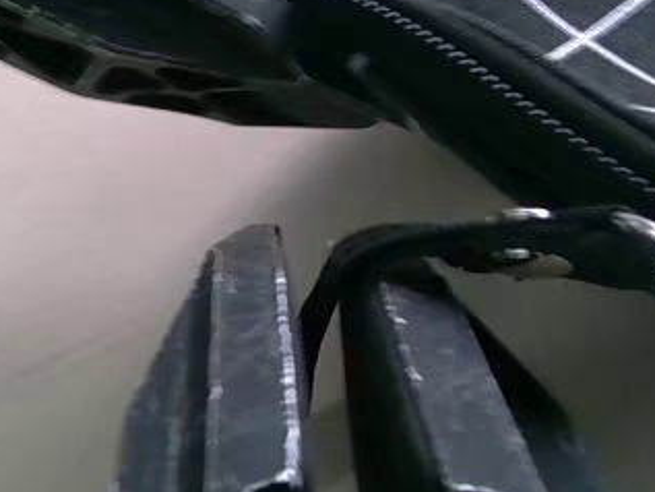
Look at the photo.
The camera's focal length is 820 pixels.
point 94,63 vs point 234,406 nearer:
point 234,406
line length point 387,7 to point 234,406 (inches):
2.0
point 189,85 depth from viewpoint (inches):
3.7
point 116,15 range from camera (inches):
3.3
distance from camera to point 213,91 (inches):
3.9
